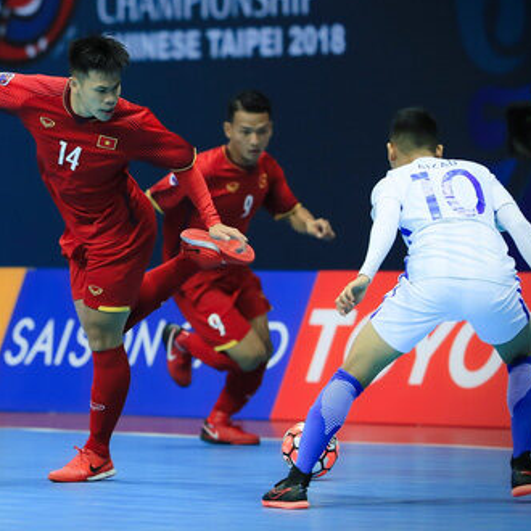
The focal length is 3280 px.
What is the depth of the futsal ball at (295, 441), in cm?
1499.2
